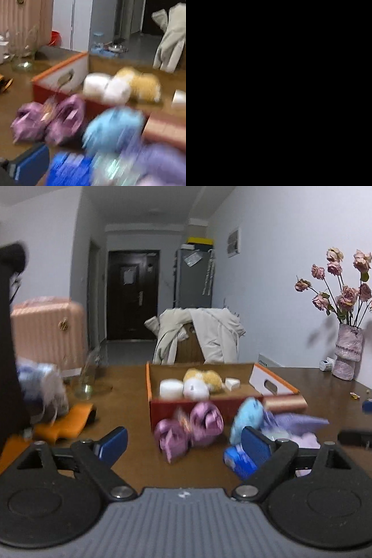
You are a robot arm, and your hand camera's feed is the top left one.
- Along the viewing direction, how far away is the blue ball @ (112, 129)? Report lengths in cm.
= 31.5
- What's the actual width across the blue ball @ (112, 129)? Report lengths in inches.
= 3.0
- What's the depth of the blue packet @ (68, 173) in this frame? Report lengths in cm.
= 29.4
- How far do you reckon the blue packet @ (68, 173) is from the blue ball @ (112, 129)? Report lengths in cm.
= 7.8
